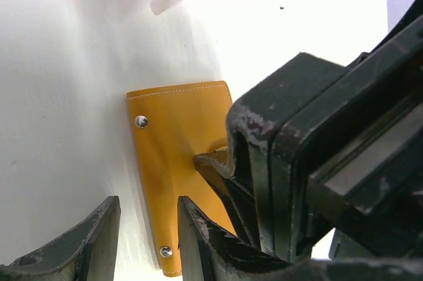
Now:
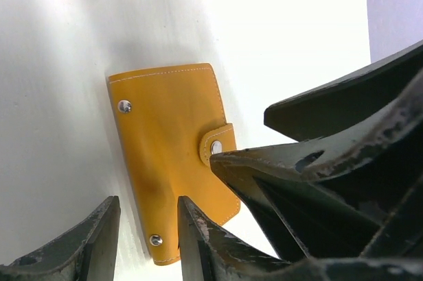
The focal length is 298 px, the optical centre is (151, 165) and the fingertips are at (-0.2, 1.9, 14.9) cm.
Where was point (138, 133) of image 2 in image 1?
[152, 148]
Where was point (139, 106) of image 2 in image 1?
[155, 121]
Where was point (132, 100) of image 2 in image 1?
[149, 115]
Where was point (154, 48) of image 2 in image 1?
[174, 66]
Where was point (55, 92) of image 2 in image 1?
[78, 107]
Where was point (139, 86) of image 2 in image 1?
[156, 103]
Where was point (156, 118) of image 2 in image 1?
[172, 134]
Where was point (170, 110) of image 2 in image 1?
[186, 126]
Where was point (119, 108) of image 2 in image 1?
[136, 123]
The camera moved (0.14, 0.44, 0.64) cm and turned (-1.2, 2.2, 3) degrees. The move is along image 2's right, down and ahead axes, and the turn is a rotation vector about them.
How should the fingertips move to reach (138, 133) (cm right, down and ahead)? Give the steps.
Match in image 1: (152, 148)
Lens distortion: small
With the camera's turn undone = (152, 148) rotated by (1.2, -2.2, -3) degrees = (139, 142)
Disparity in y = 142 - 133 = 9 px, too small to triangulate
Estimated depth ≈ 15.0 cm
Right of the camera = (x - centre x) × depth / focal length = (138 - 151) × 15.0 / 298 = -0.7 cm
Down from the camera = (y - centre y) × depth / focal length = (133 - 165) × 15.0 / 298 = -1.6 cm
Offset = (right, down, depth) - fingertips = (-0.7, -1.6, 15.0) - (-0.2, 1.9, 14.9) = (-0.5, -3.5, 0.1) cm
Is that point where the fingertips would close? no
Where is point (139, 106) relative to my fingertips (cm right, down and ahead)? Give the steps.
Match in image 1: (155, 121)
Lens distortion: small
With the camera's turn undone = (155, 121) rotated by (1.2, -2.2, -3) degrees = (141, 115)
Disparity in y = 115 - 106 = 9 px, too small to triangulate
Estimated depth ≈ 14.9 cm
Right of the camera = (x - centre x) × depth / focal length = (139 - 151) × 14.9 / 298 = -0.6 cm
Down from the camera = (y - centre y) × depth / focal length = (106 - 165) × 14.9 / 298 = -3.0 cm
Offset = (right, down, depth) - fingertips = (-0.6, -3.0, 14.9) - (-0.2, 1.9, 14.9) = (-0.4, -4.9, 0.0) cm
Is that point where the fingertips would close? no
